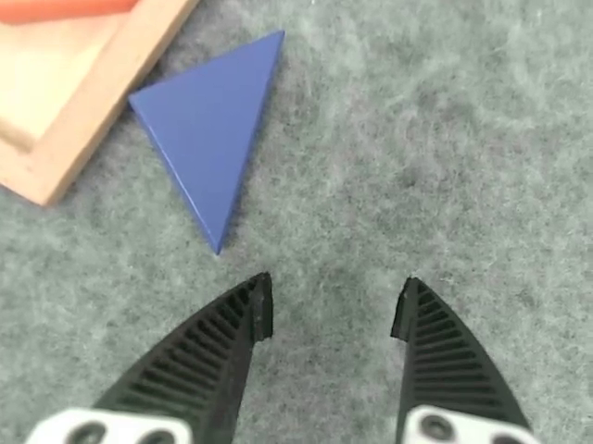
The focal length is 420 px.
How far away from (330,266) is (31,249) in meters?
0.09

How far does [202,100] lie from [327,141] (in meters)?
0.04

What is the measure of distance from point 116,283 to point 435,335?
8.8 centimetres

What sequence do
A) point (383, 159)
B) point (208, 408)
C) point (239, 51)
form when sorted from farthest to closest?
point (383, 159) > point (239, 51) > point (208, 408)

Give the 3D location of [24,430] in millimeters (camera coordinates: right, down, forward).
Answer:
(-73, 59, 115)

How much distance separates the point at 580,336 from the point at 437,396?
0.10 meters

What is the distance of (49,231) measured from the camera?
0.378ft

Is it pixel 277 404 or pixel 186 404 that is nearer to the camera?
pixel 186 404

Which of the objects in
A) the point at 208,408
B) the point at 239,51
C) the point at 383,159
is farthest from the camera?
the point at 383,159

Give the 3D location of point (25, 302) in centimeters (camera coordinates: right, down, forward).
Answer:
(-7.2, 2.3, 11.4)

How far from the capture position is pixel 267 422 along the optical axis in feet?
0.42

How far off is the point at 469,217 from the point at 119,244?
0.368 ft

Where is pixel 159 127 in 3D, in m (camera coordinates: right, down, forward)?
(-0.035, -0.024, 0.111)

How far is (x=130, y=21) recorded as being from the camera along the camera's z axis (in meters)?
0.11

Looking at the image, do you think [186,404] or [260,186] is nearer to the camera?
[186,404]

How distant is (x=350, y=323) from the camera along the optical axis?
0.14 m

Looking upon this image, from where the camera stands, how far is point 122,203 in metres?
0.12

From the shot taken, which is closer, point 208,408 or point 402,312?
point 208,408

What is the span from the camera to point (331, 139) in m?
0.13

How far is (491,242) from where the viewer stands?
5.74 inches

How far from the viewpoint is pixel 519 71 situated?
145 mm

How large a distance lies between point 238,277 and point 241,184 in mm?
28

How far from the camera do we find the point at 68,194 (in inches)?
4.57
